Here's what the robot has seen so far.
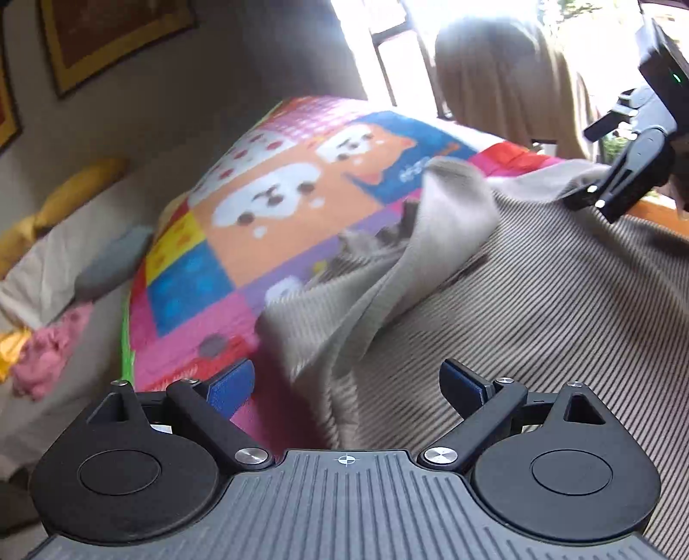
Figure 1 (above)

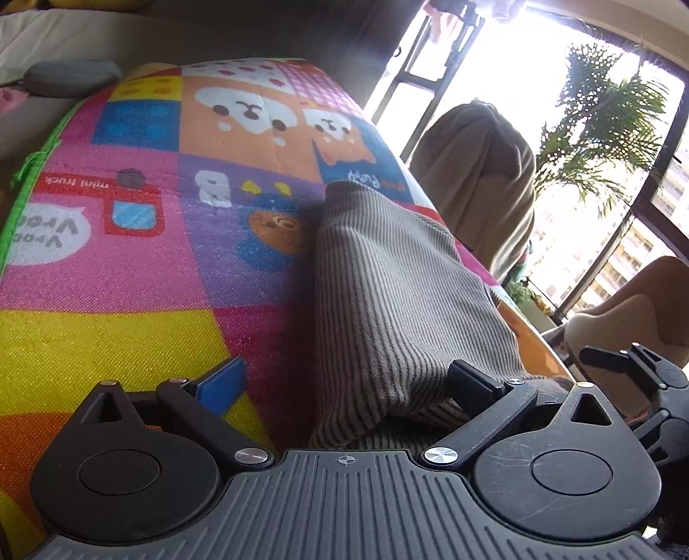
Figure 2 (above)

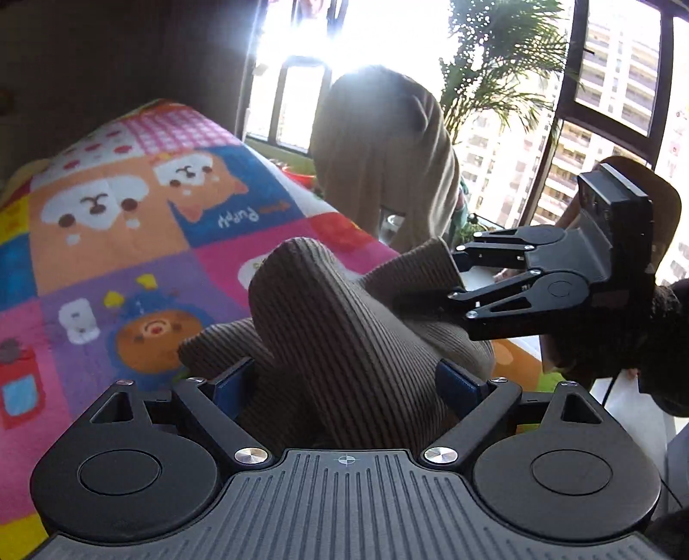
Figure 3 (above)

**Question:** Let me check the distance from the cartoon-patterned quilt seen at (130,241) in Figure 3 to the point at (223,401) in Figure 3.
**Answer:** 0.295 m

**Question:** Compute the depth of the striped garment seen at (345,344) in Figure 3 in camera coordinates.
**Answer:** 0.134 m

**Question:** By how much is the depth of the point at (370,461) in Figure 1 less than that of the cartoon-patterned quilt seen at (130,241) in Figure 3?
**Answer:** 0.247 m

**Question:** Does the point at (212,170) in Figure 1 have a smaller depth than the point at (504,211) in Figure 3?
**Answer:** Yes

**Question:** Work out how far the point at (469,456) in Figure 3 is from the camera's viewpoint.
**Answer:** 0.060 m

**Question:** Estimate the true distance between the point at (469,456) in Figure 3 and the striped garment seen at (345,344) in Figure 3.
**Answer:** 0.080 m

